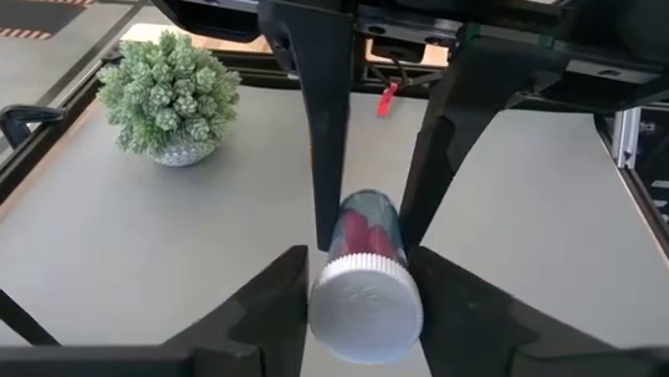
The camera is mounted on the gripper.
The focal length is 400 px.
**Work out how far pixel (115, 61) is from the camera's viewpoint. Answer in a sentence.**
The camera is separated from pixel (115, 61) by 61.6 cm.

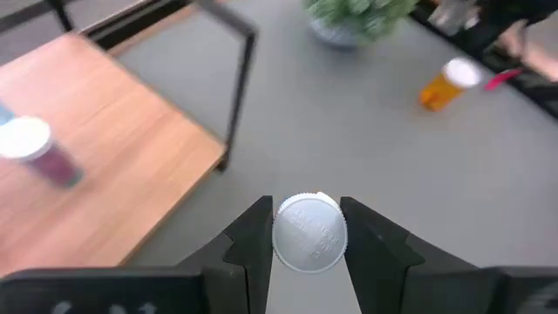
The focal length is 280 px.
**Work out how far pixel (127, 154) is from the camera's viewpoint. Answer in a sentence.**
The camera is separated from pixel (127, 154) by 23.8 cm.

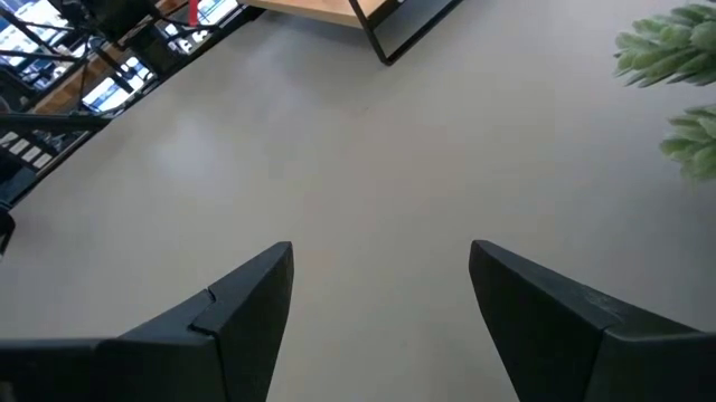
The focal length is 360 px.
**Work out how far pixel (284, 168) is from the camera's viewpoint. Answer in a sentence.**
The camera is separated from pixel (284, 168) by 29.5 cm.

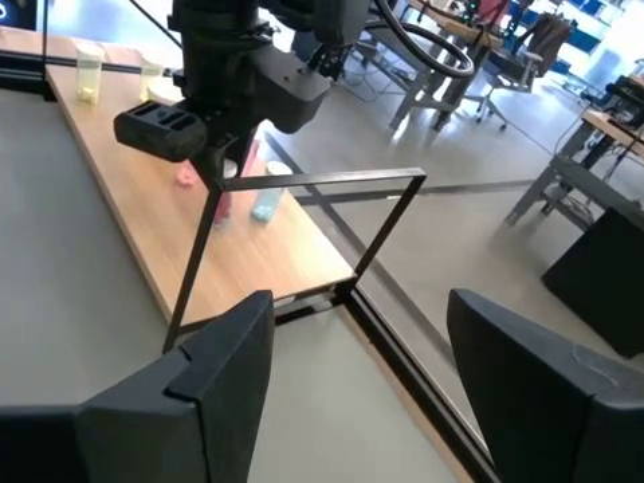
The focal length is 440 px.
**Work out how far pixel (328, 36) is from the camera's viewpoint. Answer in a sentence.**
The camera is separated from pixel (328, 36) by 28.0 cm.

